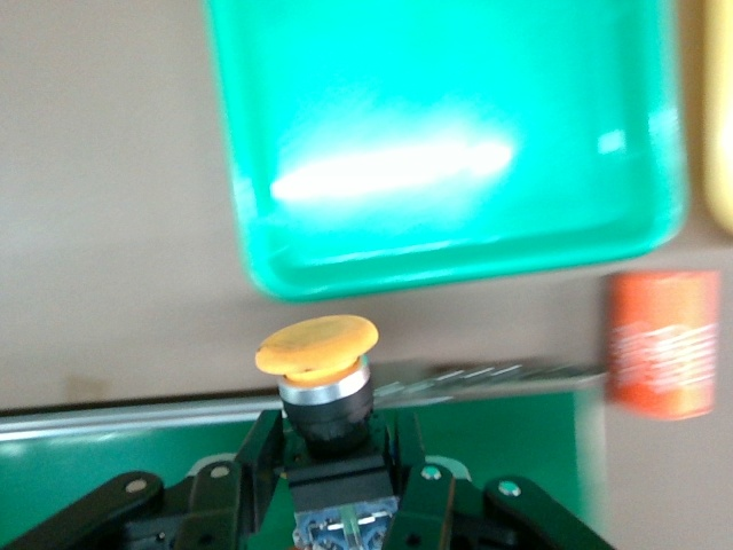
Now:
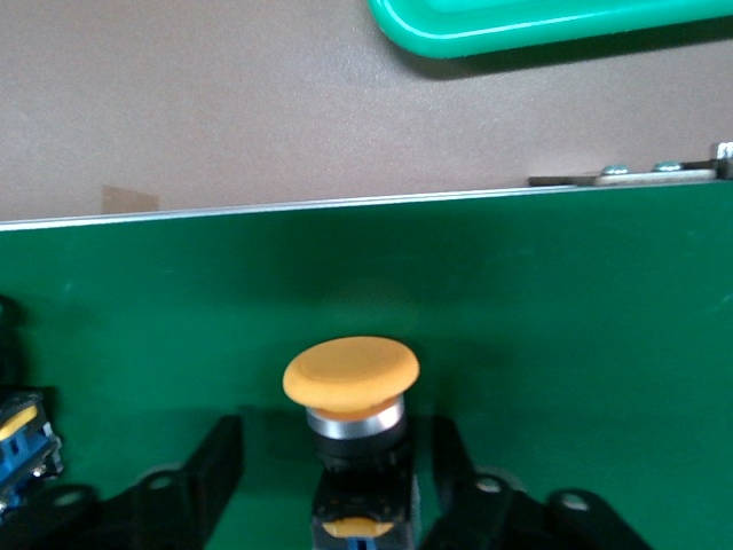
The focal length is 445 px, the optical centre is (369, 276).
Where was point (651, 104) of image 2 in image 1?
[440, 317]
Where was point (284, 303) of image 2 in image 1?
hidden
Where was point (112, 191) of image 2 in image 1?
[73, 379]
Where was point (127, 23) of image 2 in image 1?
[90, 267]
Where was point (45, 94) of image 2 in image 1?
[26, 312]
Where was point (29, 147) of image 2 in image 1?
[9, 348]
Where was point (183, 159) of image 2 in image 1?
[128, 356]
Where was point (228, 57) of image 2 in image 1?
[161, 289]
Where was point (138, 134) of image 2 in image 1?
[94, 339]
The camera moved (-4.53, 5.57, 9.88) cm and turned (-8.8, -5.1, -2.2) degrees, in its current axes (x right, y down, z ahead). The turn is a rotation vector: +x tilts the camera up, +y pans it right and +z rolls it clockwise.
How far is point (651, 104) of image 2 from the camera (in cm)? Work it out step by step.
In image 1: (440, 317)
Lens distortion: small
With the camera's turn undone = (440, 317) rotated by (8.8, 5.1, 2.2) degrees = (481, 252)
Parallax in x = 481 − 651 = -170 px
Pixels from centre = 481 − 369 = 112 px
Depth = (focal length × move right − pixels from centre × move ahead) / parallax = (445 × (-4.53) − 112 × 9.88) / (-170) = (-2015.85 − 1106.56) / (-170) = -3122.41 / (-170) = 18.4 cm
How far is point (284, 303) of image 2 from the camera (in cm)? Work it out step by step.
In image 1: hidden, so can't triangulate
Estimated depth ≈ 14.1 cm
